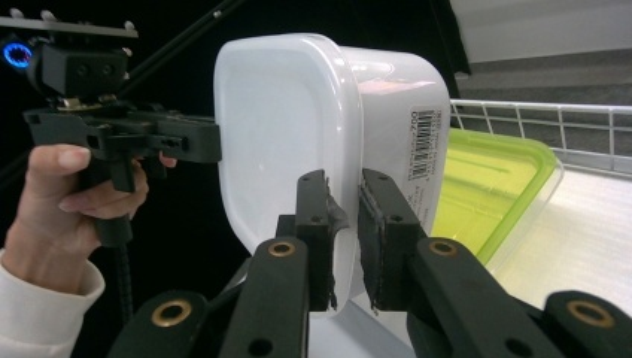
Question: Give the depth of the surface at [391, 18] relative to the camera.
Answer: 56.0 inches.

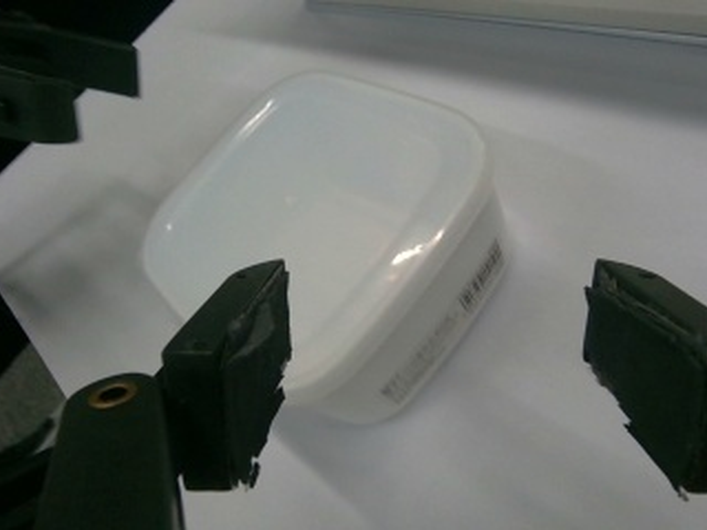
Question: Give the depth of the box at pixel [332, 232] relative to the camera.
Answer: 6.3 inches.

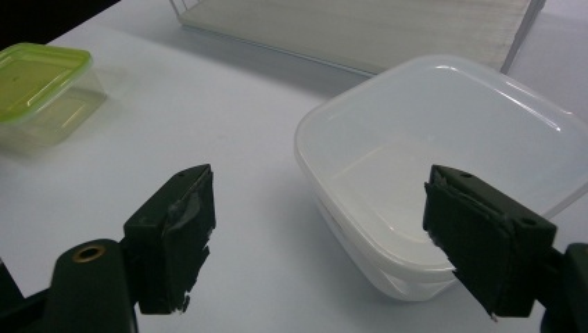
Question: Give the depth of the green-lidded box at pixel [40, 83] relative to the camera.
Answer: 11.5 inches.

